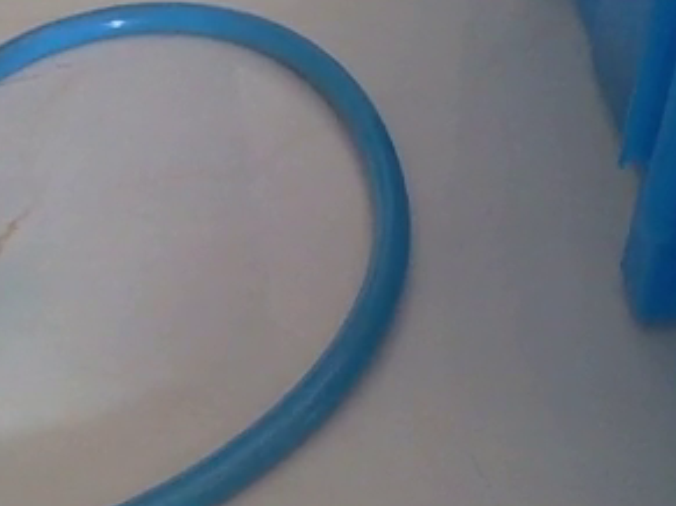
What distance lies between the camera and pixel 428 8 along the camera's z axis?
0.943ft

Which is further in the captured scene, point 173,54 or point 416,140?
point 173,54

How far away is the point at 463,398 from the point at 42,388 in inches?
3.52

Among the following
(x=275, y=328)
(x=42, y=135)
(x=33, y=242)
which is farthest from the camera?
(x=42, y=135)

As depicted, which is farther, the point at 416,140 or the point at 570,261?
the point at 416,140

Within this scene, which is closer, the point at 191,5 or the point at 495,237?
the point at 495,237

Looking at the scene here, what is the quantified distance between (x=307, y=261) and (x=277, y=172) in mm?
33

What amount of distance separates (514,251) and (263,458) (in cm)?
7.8

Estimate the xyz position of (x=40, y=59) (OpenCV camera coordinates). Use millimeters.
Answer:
(-94, -61, 281)

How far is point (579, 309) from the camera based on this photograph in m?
0.203

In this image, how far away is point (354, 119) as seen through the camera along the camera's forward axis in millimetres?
243

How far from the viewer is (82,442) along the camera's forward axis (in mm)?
183

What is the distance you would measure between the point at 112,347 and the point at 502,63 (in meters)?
0.137

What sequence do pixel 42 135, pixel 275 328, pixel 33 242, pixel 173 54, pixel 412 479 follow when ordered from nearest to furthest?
pixel 412 479 → pixel 275 328 → pixel 33 242 → pixel 42 135 → pixel 173 54

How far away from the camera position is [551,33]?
10.79 inches

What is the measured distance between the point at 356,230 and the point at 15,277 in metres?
0.084

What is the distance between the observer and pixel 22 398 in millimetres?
191

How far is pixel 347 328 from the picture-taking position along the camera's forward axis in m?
0.195

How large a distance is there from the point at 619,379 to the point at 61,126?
6.40 inches

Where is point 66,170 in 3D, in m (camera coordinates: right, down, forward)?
(-0.074, -0.023, 0.243)

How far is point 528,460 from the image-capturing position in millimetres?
179

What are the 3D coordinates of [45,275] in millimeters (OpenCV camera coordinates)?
(-72, 5, 217)

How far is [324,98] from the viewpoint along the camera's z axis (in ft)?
0.846
